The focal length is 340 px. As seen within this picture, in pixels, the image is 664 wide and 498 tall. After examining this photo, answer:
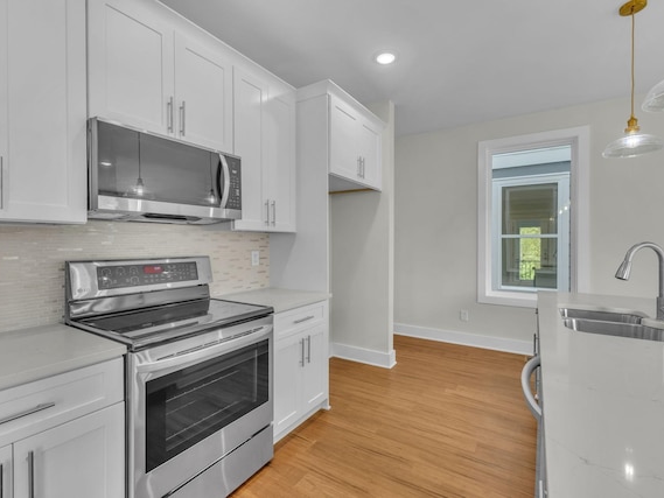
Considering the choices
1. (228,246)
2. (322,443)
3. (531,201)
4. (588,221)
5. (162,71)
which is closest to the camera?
(162,71)

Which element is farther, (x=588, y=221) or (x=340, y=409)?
(x=588, y=221)

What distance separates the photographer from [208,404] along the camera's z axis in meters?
1.62

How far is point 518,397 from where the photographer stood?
270 cm

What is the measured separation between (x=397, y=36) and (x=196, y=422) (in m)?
2.55

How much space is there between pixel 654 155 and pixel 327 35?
3.16 m

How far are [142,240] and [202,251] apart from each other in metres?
0.39

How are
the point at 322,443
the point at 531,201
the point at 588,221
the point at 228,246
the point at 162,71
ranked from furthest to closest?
the point at 531,201 → the point at 588,221 → the point at 228,246 → the point at 322,443 → the point at 162,71

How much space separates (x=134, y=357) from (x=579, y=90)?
12.9ft

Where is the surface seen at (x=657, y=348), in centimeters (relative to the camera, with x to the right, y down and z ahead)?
(109, 33, 110)

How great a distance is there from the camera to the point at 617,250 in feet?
10.5

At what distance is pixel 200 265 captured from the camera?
2226 mm

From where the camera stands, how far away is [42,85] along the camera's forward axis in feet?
4.52

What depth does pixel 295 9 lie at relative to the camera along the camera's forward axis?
2.02 meters

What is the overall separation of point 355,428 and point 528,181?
134 inches

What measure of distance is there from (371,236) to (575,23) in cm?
219

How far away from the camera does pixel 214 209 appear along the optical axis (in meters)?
1.94

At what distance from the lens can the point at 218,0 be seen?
1.94 meters

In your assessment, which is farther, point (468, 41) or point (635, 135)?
point (468, 41)

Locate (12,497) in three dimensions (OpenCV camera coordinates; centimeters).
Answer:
(-96, 74, 105)

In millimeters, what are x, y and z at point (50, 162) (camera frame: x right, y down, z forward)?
(-1125, -346, 1406)

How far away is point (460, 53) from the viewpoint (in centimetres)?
245

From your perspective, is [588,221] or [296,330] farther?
[588,221]
